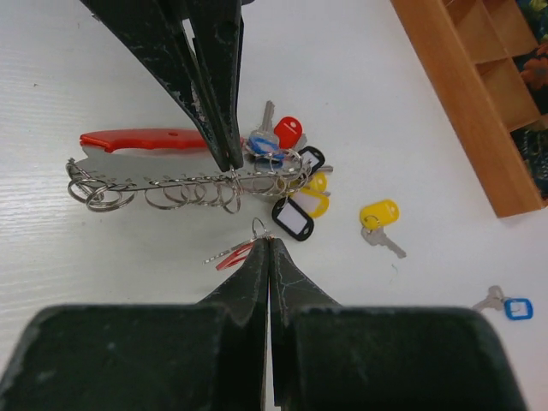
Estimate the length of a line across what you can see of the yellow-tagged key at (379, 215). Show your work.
Physical size ≈ 2.3 cm
Opposite edges: (375, 203), (383, 226)
Size in pixels = √((383 − 375)² + (226 − 203)²) = 24 px
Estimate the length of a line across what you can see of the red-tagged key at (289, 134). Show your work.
Physical size ≈ 2.3 cm
Opposite edges: (278, 123), (297, 142)
Size in pixels = √((297 − 278)² + (142 − 123)²) = 27 px
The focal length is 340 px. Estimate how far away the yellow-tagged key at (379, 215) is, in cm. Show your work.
Depth = focal length × physical size / size in pixels = 340 × 2.3 / 24 = 32.6 cm
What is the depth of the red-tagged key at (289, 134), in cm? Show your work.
Depth = focal length × physical size / size in pixels = 340 × 2.3 / 27 = 29.0 cm
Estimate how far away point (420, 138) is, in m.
0.366
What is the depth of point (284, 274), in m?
0.099
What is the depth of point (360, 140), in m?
0.327
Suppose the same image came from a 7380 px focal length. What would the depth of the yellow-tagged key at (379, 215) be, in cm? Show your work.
Depth = focal length × physical size / size in pixels = 7380 × 2.3 / 24 = 707.2 cm
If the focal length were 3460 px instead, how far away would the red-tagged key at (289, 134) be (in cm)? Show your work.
Depth = focal length × physical size / size in pixels = 3460 × 2.3 / 27 = 294.7 cm
